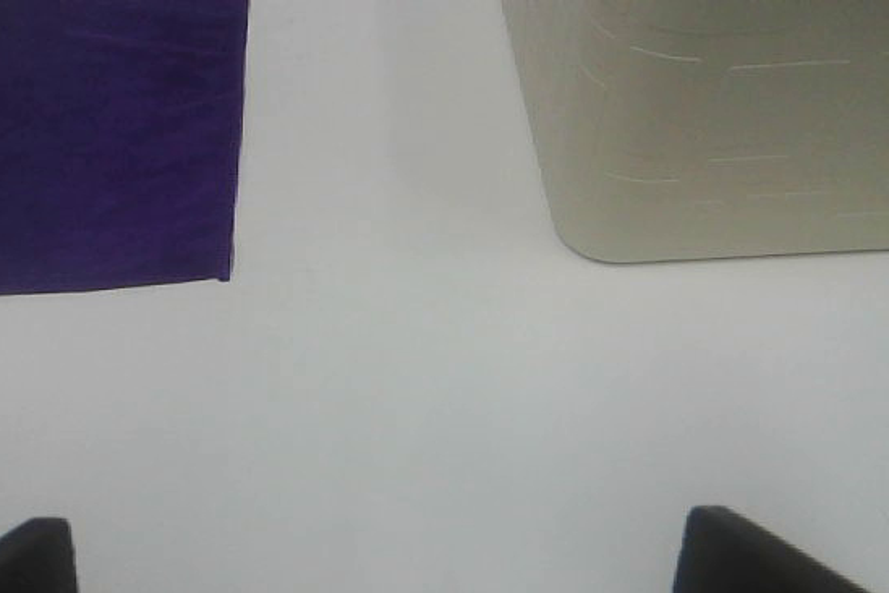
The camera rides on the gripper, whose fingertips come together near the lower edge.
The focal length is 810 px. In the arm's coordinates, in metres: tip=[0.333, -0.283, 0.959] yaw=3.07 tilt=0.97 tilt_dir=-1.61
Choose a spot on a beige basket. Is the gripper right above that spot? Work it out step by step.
Beige basket: at (710, 132)
Going straight down, the gripper lands: below the picture
Error right in the picture ≈ 0.141 m
Error up in the picture ≈ 0.230 m
Picture right, in the arm's axes = (cos(yaw), sin(yaw)) = (cos(3.07), sin(3.07)) = (-0.997, 0.072)
Picture up, in the arm's axes = (-sin(yaw), cos(yaw)) = (-0.072, -0.997)
Move = error right · picture right + error up · picture up = 0.141 · (-0.997, 0.072) + 0.230 · (-0.072, -0.997) = (-0.157, -0.219) m
Target = tip + move = (0.333, -0.283) + (-0.157, -0.219) = (0.176, -0.502) m
Length of the move = √((-0.157)² + (-0.219)²) = 0.269 m
Lined up (within 0.02 m)? 0.269 ≥ 0.02, so no
